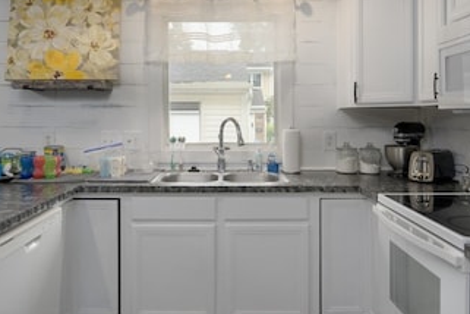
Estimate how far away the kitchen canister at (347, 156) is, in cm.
282.6
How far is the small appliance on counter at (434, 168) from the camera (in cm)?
242.6
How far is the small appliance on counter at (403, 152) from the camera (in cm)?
274.6
